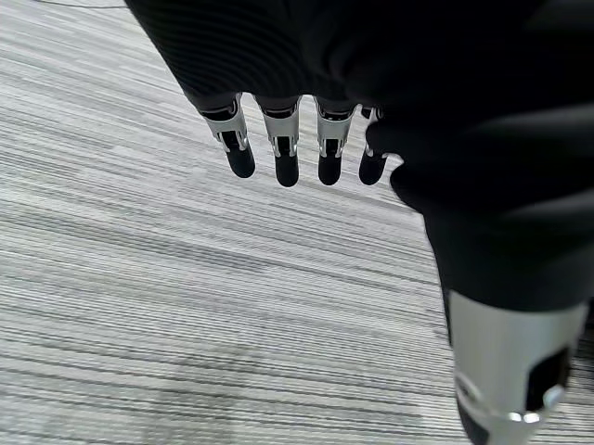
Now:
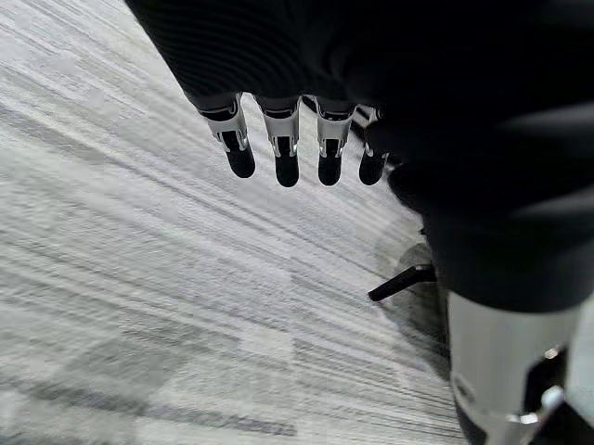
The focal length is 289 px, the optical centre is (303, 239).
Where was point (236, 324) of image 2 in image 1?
[411, 400]
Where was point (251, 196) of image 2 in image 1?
[368, 252]
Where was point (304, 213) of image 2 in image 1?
[417, 252]
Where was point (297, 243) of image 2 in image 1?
[424, 290]
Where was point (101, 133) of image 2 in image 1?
[249, 237]
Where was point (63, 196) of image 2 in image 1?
[252, 311]
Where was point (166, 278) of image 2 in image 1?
[345, 367]
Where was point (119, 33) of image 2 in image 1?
hidden
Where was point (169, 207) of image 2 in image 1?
[317, 291]
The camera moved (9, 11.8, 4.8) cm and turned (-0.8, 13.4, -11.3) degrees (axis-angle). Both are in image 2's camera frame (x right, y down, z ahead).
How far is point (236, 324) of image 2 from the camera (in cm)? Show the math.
In image 1: (411, 400)
Lens distortion: small
With the camera's turn undone = (411, 400) rotated by (0.8, -13.4, 11.3) degrees = (308, 398)
Parallax in y = 398 - 324 = 74 px
Pixels from centre = 398 - 239 = 159 px
Depth = (focal length · move down - pixels from centre · move ahead) / parallax = (289 · 11.8 - 159 · 4.8) / 74 = (3410.2 - 763.2) / 74 = 2647 / 74 = 35.8 cm
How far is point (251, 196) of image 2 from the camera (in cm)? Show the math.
In image 1: (368, 252)
Lens distortion: small
With the camera's turn undone = (368, 252) rotated by (0.8, -13.4, 11.3) degrees = (296, 253)
Parallax in y = 253 - 196 = 57 px
Pixels from centre = 253 - 239 = 14 px
Depth = (focal length · move down - pixels from centre · move ahead) / parallax = (289 · 11.8 - 14 · 4.8) / 57 = (3410.2 - 67.2) / 57 = 3343 / 57 = 58.6 cm
